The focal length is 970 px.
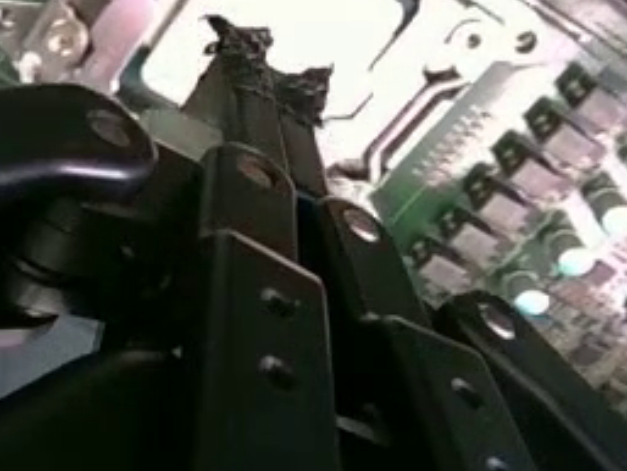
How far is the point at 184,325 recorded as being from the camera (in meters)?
0.091

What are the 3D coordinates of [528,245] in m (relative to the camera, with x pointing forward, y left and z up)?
(0.240, -0.050, -0.002)

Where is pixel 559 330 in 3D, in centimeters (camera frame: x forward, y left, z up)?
(25.7, -6.1, -2.4)

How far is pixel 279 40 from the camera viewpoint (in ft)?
0.633

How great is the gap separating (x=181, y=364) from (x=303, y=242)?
3.9cm

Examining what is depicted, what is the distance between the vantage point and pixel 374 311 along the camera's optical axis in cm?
10.7

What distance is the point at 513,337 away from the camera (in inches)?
4.73

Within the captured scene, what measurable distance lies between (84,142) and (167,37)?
0.295 feet

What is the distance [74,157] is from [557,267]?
0.514ft

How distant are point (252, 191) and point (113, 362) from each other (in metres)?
0.036

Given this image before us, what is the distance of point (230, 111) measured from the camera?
143 mm

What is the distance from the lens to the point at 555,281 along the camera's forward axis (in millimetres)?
248

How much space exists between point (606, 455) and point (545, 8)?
4.82 inches

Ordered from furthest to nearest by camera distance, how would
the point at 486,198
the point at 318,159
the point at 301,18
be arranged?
the point at 486,198 > the point at 301,18 > the point at 318,159

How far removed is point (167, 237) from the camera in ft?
0.361

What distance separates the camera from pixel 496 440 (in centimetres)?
9.1

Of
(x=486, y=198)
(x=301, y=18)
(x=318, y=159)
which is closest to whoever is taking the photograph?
(x=318, y=159)

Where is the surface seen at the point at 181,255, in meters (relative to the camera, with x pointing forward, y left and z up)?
(0.105, 0.014, -0.002)

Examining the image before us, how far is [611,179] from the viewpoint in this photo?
0.759 ft

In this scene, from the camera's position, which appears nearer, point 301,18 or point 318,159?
point 318,159

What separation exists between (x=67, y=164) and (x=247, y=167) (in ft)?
0.089
